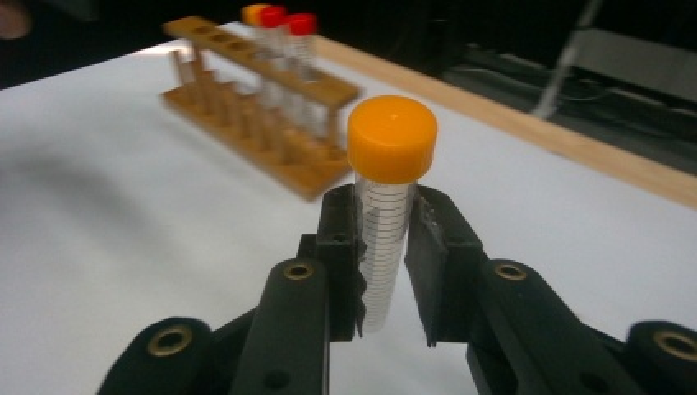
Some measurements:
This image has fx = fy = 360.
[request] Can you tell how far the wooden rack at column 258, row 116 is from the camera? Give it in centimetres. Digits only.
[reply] 31.2
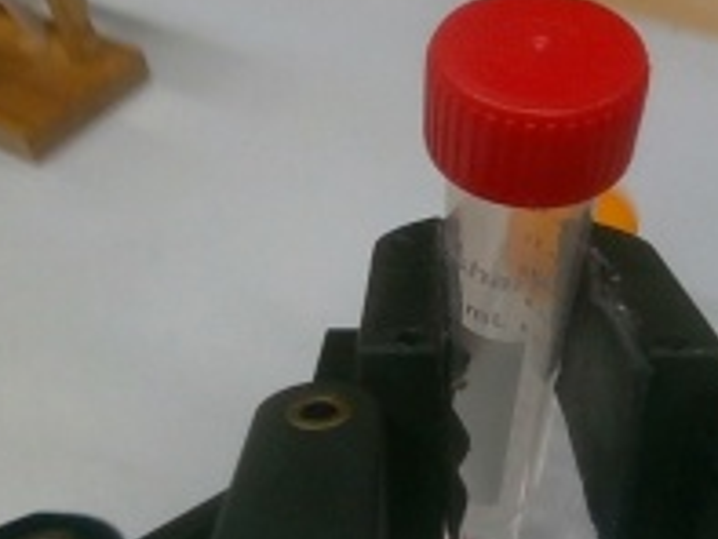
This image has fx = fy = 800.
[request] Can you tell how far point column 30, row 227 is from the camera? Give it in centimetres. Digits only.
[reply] 29.5
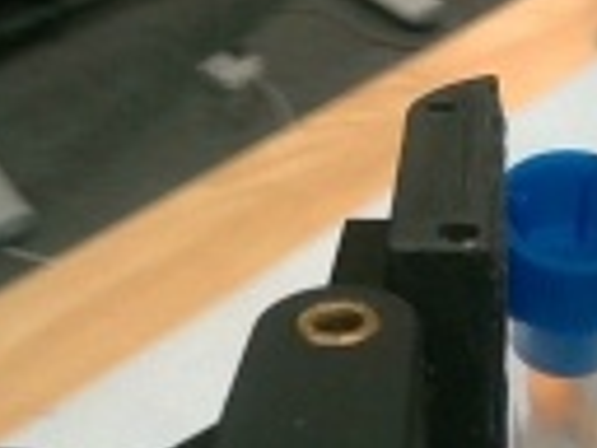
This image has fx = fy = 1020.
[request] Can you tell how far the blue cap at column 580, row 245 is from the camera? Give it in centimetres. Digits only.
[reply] 8.8
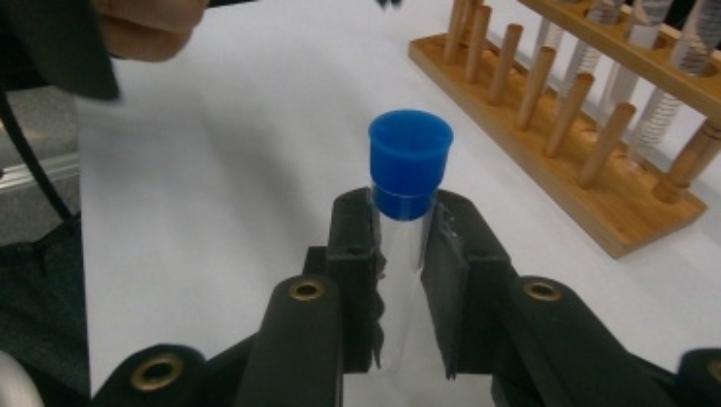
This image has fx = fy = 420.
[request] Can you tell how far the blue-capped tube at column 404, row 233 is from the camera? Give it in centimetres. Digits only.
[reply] 8.2
